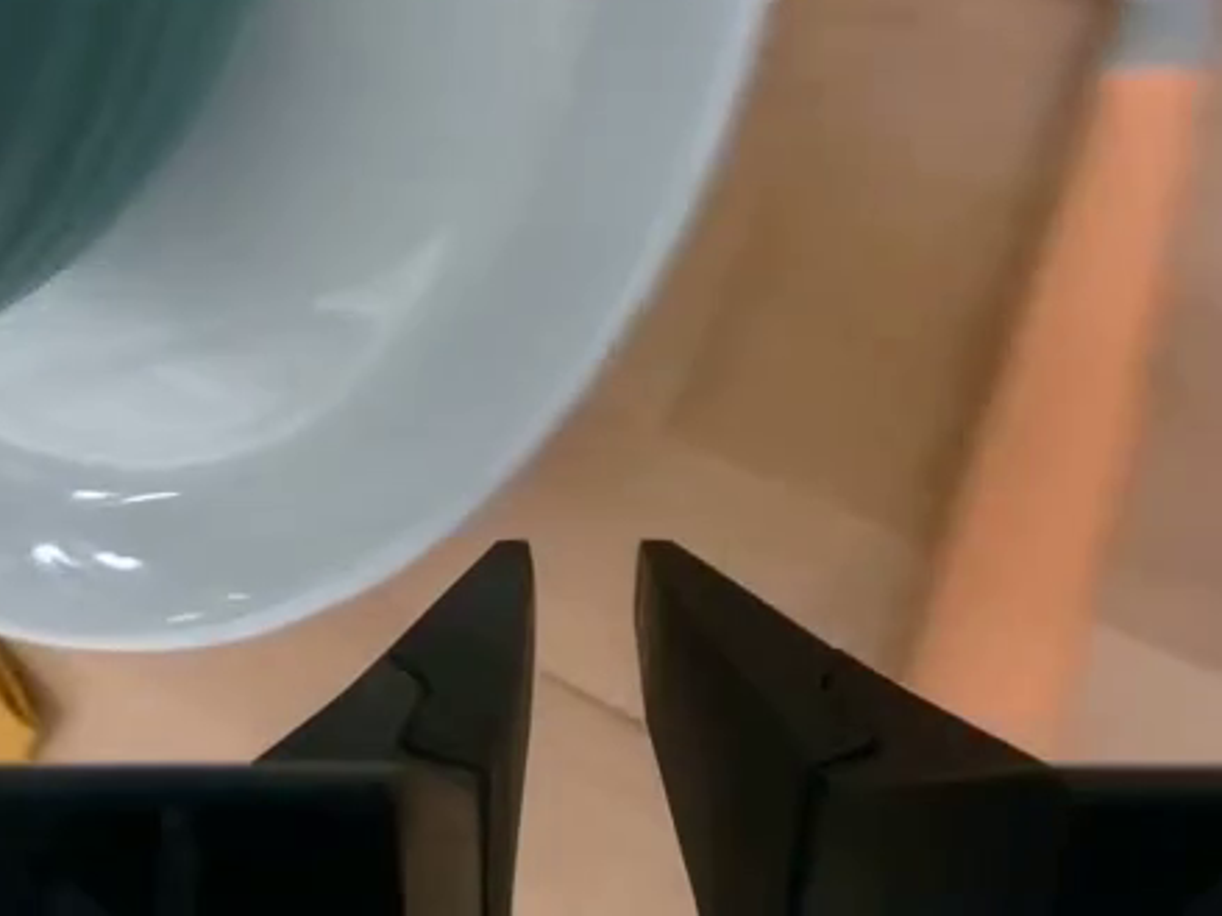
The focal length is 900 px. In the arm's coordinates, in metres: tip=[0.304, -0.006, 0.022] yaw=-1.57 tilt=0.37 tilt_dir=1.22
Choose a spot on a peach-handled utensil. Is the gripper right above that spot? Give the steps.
Peach-handled utensil: pixel (1061, 388)
Going straight down, the gripper lands at: (647, 497)
Error right in the image: about 0.054 m
Error up in the image: about 0.021 m
Image right, in the arm's axes = (cos(yaw), sin(yaw)) = (cos(-1.57), sin(-1.57)) = (0.001, -1.000)
Image up, in the arm's axes = (-sin(yaw), cos(yaw)) = (1.000, 0.001)
Move = error right * image right + error up * image up = 0.054 * (0.001, -1.000) + 0.021 * (1.000, 0.001) = (0.021, -0.054) m
New position = tip + move = (0.304, -0.006) + (0.021, -0.054) = (0.325, -0.060) m
Length of the move = sqrt(0.021^2 + (-0.054)^2) = 0.058 m
Lined up (within 0.02 m)? 0.058 >= 0.02, so no
